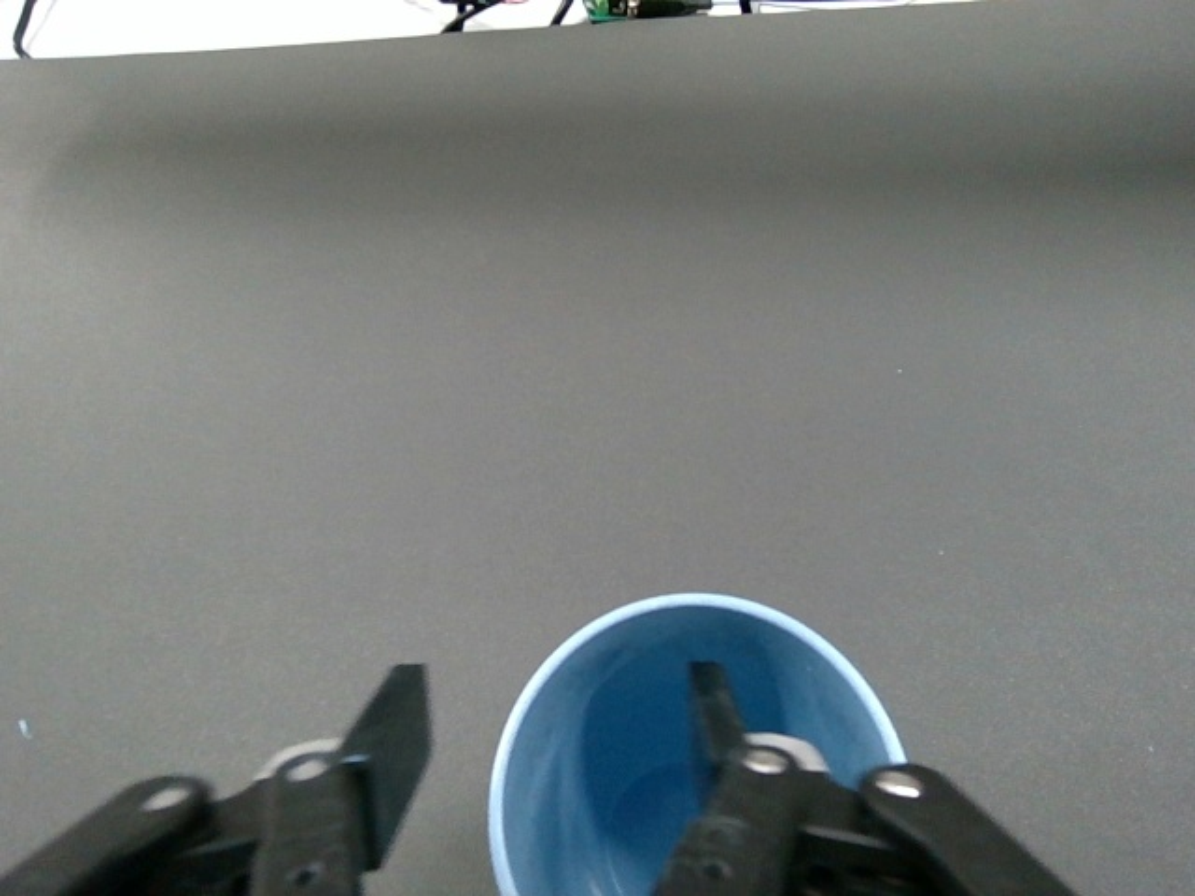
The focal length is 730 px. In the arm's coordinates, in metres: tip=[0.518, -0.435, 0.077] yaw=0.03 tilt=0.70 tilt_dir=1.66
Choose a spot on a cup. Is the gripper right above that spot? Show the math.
Cup: at (590, 783)
Spot straight below the gripper: (557, 729)
Offset right in the image ≈ 0.003 m
Offset up in the image ≈ 0.000 m
Image right, in the arm's axes = (cos(yaw), sin(yaw)) = (cos(0.03), sin(0.03)) = (1.000, 0.030)
Image up, in the arm's axes = (-sin(yaw), cos(yaw)) = (-0.030, 1.000)
Move = offset right * image right + offset up * image up = 0.003 * (1.000, 0.030) + 0.000 * (-0.030, 1.000) = (0.003, 0.000) m
Goal = tip + move = (0.518, -0.435) + (0.003, 0.000) = (0.521, -0.435) m
Distance to move = sqrt(0.003^2 + 0.000^2) = 0.003 m
Lined up (within 0.02 m)? 0.003 < 0.02, so yes
